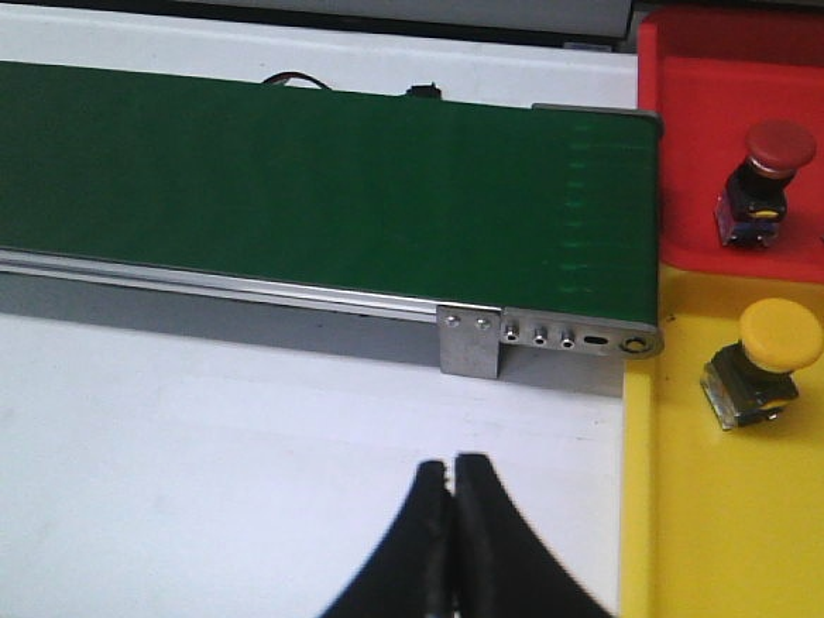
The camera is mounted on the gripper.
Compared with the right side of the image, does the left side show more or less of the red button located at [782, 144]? less
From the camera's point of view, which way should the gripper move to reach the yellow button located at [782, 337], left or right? right
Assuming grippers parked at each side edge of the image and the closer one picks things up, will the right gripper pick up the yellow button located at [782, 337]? yes
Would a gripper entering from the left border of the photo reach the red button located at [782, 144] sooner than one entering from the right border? no
